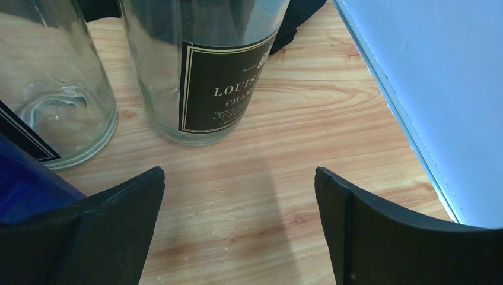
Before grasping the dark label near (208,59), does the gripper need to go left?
yes

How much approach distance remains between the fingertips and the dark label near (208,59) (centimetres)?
2.1 cm

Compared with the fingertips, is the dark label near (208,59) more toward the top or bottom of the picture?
top

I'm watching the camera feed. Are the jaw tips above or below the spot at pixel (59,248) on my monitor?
above

